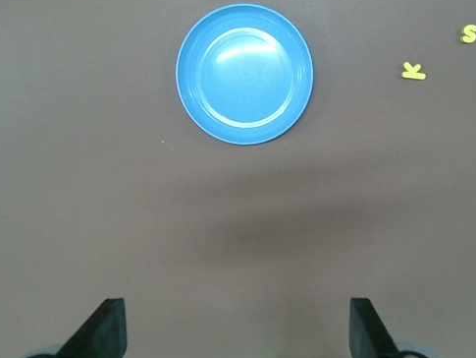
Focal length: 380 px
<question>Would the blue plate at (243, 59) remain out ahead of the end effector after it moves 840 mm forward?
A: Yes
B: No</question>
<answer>B</answer>
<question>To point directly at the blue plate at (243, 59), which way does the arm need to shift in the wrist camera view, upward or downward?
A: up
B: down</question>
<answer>A</answer>
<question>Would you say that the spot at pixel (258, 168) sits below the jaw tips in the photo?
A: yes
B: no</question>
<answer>B</answer>
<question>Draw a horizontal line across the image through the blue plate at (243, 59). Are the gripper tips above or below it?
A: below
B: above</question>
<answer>A</answer>
